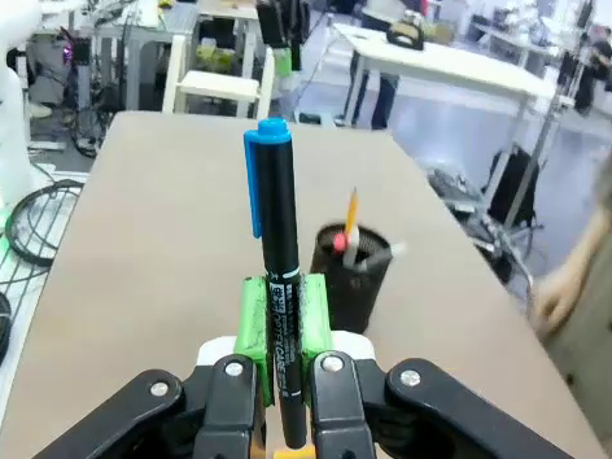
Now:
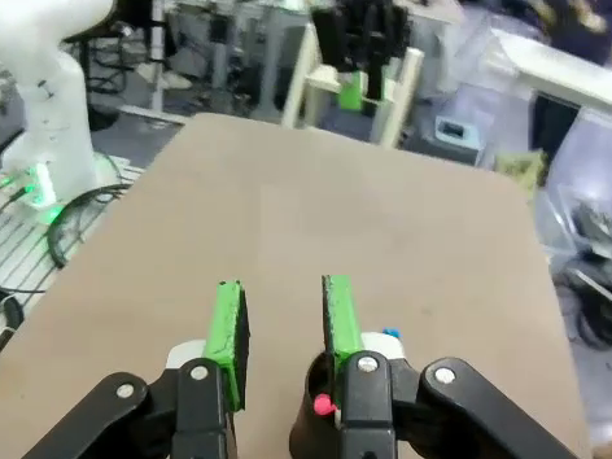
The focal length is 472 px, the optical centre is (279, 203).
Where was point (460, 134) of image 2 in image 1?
[319, 122]
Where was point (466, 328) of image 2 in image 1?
[387, 231]
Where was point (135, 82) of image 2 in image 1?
out of view
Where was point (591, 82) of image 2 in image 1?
[437, 60]
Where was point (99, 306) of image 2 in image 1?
[107, 258]
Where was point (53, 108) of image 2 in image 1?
[1, 115]
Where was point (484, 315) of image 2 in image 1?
[396, 222]
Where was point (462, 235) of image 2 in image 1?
[361, 175]
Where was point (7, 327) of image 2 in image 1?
out of view
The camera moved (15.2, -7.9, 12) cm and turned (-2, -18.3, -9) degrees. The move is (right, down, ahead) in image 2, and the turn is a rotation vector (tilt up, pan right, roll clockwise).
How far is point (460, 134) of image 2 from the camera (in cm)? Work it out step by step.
In image 1: (319, 122)
Lens distortion: too large to triangulate
Depth by eye ≈ 185.1 cm
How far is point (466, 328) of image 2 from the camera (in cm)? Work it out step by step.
In image 1: (387, 231)
Lens distortion: too large to triangulate
Depth by eye ≈ 48.1 cm
